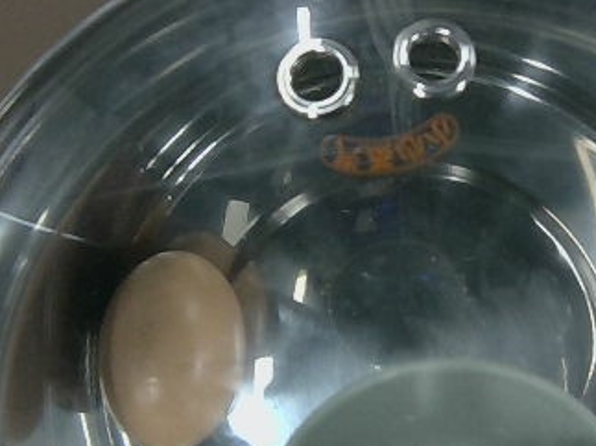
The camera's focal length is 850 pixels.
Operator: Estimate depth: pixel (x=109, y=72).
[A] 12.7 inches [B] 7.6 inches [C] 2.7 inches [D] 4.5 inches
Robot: B
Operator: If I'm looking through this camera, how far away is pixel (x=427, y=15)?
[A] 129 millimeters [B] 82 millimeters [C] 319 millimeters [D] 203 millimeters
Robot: D
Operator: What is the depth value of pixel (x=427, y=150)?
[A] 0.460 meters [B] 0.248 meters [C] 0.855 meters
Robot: B
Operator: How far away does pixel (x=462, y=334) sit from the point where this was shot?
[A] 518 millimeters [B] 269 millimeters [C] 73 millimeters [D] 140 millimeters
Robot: B
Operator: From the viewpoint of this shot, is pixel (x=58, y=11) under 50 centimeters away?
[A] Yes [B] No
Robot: A
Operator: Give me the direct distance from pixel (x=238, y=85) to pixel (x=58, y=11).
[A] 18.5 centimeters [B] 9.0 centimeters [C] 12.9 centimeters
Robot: C
